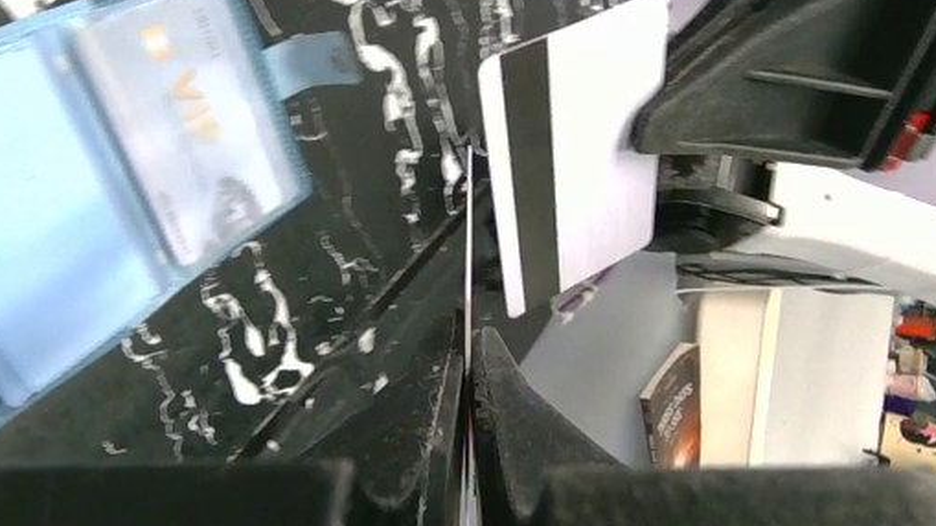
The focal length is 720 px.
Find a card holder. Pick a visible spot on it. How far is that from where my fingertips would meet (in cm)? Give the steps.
Where the fingertips would meet: at (467, 334), depth ≈ 14.9 cm
Card holder: at (98, 146), depth ≈ 23.1 cm
Ahead = object depth - fingertip depth = 23.1 - 14.9 = 8.2 cm
Right of the fingertips ≈ -12.0 cm
Down from the fingertips ≈ -5.0 cm
Straight-line distance = √(ahead² + right² + down²) = √(8.2² + (-12.0)² + (-5.0)²) = 15.4 cm
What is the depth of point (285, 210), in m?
0.300
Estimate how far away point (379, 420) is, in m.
0.092
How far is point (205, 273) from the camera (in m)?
0.279
